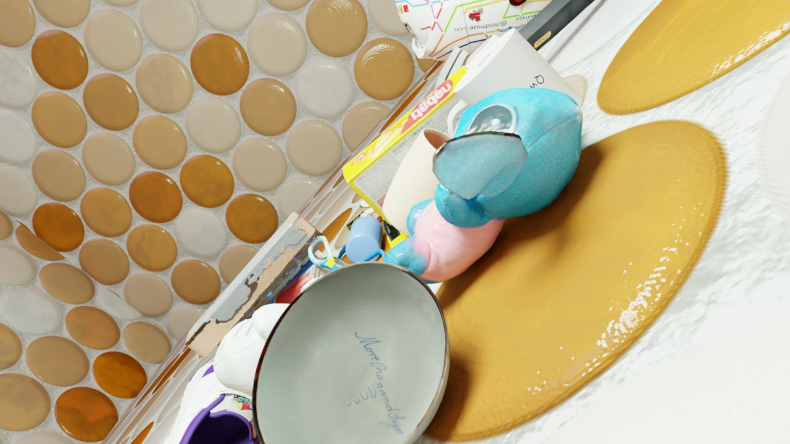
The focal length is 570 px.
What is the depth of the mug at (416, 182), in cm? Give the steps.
Endpoints: (441, 132), (394, 227)
Real span ≈ 12.0 cm
Span in the image = sqrt((441 - 394)^2 + (227 - 132)^2) = 106 px
Depth = focal length * real span / span in the image = 570 * 12.0 / 106 = 64.5 cm
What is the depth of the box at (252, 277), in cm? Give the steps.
Endpoints: (312, 224), (197, 355)
Real span ≈ 23.6 cm
Span in the image = sqrt((312 - 197)^2 + (355 - 224)^2) = 174 px
Depth = focal length * real span / span in the image = 570 * 23.6 / 174 = 77.3 cm
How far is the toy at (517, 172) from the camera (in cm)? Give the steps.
Endpoints: (549, 89), (427, 283)
Real span ≈ 18.1 cm
Span in the image = sqrt((549 - 427)^2 + (283 - 89)^2) = 229 px
Depth = focal length * real span / span in the image = 570 * 18.1 / 229 = 45.1 cm
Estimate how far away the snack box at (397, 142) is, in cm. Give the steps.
Endpoints: (464, 67), (375, 211)
Real span ≈ 21.2 cm
Span in the image = sqrt((464 - 375)^2 + (211 - 67)^2) = 169 px
Depth = focal length * real span / span in the image = 570 * 21.2 / 169 = 71.5 cm
